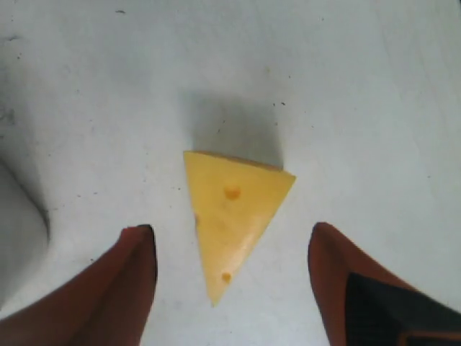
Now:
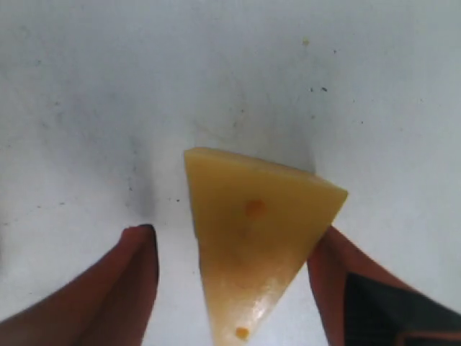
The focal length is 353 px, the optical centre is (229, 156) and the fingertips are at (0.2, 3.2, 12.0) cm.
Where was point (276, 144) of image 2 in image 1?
[250, 145]
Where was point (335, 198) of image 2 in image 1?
[286, 181]
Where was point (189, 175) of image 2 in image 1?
[187, 170]
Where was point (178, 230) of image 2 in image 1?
[180, 211]
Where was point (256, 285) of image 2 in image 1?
[234, 243]
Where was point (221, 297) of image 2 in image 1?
[211, 252]
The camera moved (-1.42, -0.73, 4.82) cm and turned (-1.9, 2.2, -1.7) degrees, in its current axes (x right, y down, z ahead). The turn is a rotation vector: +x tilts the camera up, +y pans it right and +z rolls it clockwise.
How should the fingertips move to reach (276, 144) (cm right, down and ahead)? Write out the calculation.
In image 1: (250, 145)
Lens distortion: small
With the camera's turn undone = (250, 145) rotated by (1.9, -2.2, 1.7) degrees = (237, 134)
Shift in x = 237 - 276 = -39 px
Pixels from centre = 237 - 229 = 8 px
Depth = (focal length * move right - pixels from centre * move ahead) / shift = (353 * (-1.42) - 8 * 4.82) / (-39) = (-501.26 - 38.56) / (-39) = -539.82 / (-39) = 13.8 cm
Right of the camera = (x - centre x) * depth / focal length = (276 - 229) * 13.8 / 353 = 1.8 cm
Down from the camera = (y - centre y) * depth / focal length = (144 - 156) * 13.8 / 353 = -0.5 cm
From the fingertips = (right, down, depth) - fingertips = (1.8, -0.5, 13.8) - (0.2, 3.2, 12.0) = (1.6, -3.7, 1.8) cm
Between the fingers? no
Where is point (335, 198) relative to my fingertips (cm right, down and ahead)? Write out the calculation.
In image 1: (286, 181)
Lens distortion: small
With the camera's turn undone = (286, 181) rotated by (1.9, -2.2, 1.7) degrees = (271, 171)
Shift in x = 271 - 335 = -64 px
Pixels from centre = 271 - 229 = 42 px
Depth = (focal length * move right - pixels from centre * move ahead) / shift = (353 * (-1.42) - 42 * 4.82) / (-64) = (-501.26 - 202.44) / (-64) = -703.7 / (-64) = 11.0 cm
Right of the camera = (x - centre x) * depth / focal length = (335 - 229) * 11.0 / 353 = 3.3 cm
Down from the camera = (y - centre y) * depth / focal length = (198 - 156) * 11.0 / 353 = 1.3 cm
From the fingertips = (right, down, depth) - fingertips = (3.3, 1.3, 11.0) - (0.2, 3.2, 12.0) = (3.1, -1.9, -1.0) cm
Between the fingers? no
